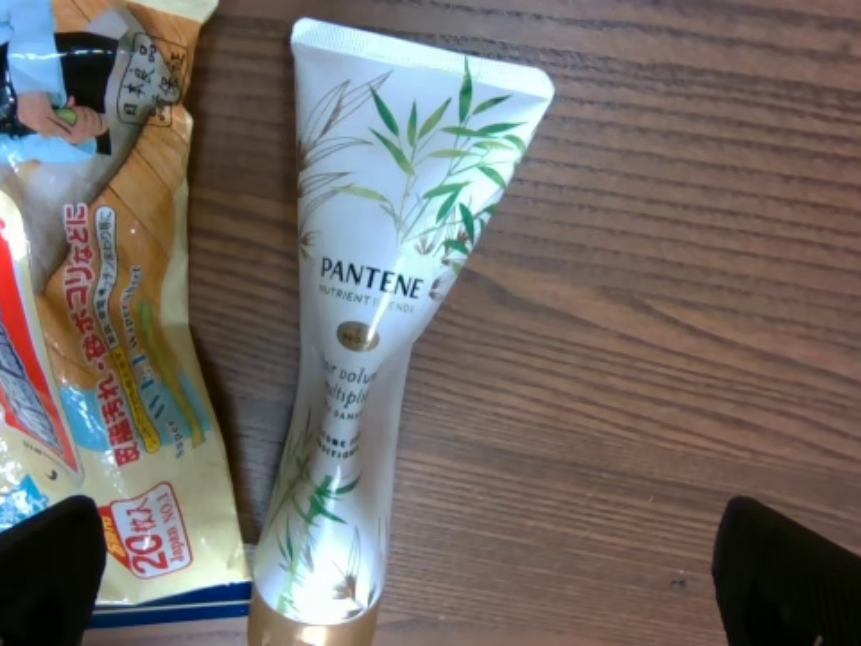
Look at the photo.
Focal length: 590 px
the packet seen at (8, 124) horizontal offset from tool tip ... 9.3 cm to the left.
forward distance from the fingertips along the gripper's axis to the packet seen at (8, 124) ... 7.5 cm.
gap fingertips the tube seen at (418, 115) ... 11.5 cm.
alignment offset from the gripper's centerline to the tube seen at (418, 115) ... 0.6 cm to the right / 5.3 cm up.
